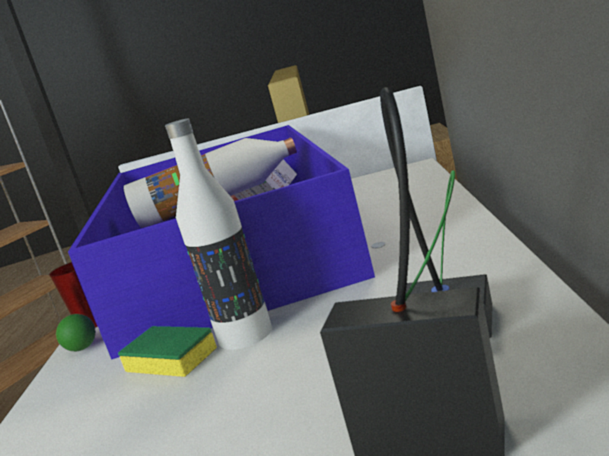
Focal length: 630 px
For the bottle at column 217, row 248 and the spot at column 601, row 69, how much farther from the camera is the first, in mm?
144 mm
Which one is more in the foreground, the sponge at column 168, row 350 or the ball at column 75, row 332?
The sponge
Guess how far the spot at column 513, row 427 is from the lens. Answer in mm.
555 mm
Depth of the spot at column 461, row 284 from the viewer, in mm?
744 mm
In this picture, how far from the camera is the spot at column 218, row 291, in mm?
809 mm
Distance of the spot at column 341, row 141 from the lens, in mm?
1529 mm
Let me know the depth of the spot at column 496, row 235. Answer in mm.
968 mm
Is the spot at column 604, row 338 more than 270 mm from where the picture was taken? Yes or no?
Yes
